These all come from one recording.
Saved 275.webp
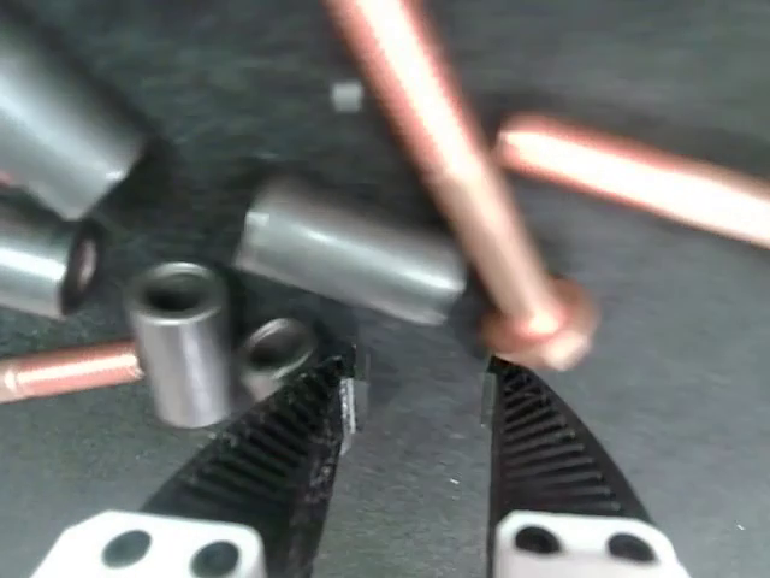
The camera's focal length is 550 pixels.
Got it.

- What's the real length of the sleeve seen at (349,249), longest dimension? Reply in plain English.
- It measures roughly 38 millimetres.
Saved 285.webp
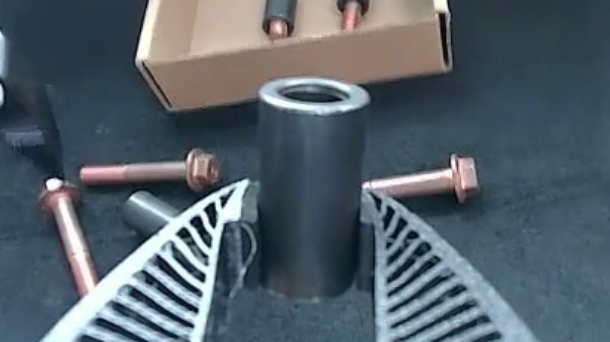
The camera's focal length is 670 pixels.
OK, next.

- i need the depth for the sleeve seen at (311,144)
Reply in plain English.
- The camera is 117 millimetres from the sleeve seen at (311,144).
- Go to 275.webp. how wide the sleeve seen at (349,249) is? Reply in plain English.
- roughly 17 millimetres
